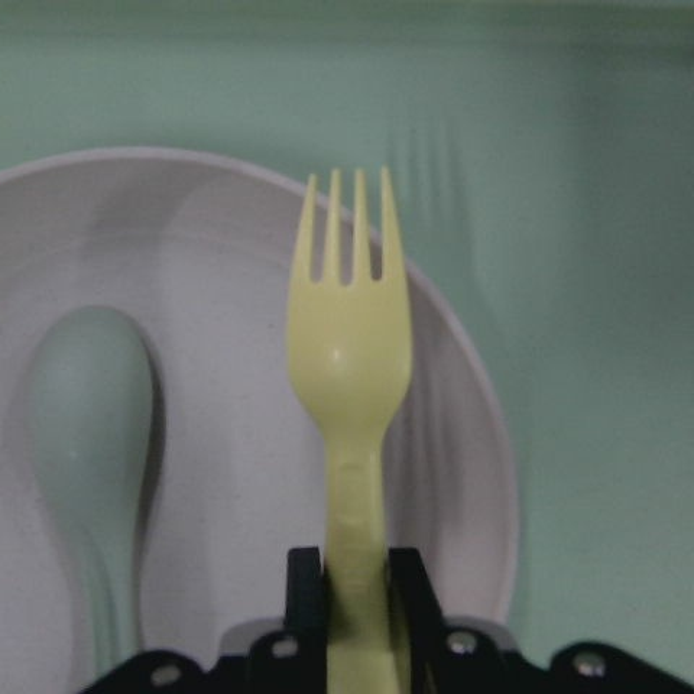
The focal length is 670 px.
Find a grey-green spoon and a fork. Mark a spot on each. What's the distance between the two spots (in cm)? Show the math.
Grey-green spoon: at (90, 415), depth: about 18.8 cm
Fork: at (350, 350), depth: about 15.7 cm
Gap across the image: about 7.3 cm
Depth gap = 18.8 - 15.7 = 3.1 cm
Total distance = sqrt(gap across the image^2 + depth gap^2) = sqrt(7.3^2 + 3.1^2) = 7.9 cm
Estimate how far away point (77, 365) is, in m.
0.191
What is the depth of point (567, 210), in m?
0.200
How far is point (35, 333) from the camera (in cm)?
19.4
